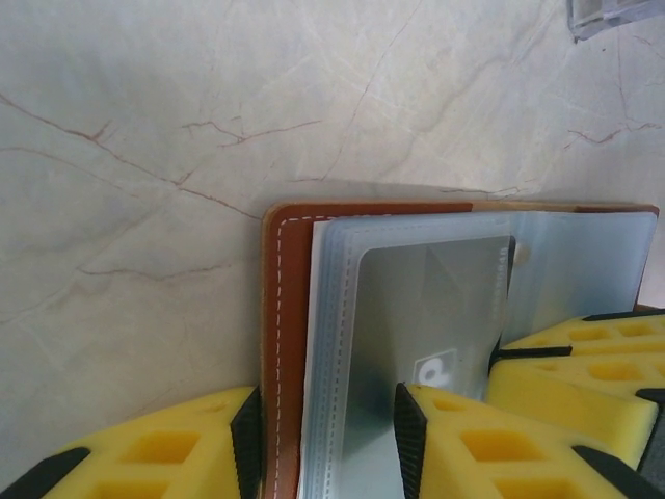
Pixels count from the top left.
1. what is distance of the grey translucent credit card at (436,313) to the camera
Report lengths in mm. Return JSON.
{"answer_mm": 97}
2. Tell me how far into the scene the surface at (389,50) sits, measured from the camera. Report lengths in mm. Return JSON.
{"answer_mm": 87}
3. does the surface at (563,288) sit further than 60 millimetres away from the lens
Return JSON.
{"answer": true}
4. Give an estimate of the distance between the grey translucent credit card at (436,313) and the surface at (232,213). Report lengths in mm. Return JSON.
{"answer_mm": 53}
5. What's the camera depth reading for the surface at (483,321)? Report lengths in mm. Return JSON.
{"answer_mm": 108}
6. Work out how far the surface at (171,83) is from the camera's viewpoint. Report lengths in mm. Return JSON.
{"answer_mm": 68}
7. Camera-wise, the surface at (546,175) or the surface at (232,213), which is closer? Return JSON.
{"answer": "surface at (232,213)"}
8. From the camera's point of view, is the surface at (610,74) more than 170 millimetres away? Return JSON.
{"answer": false}
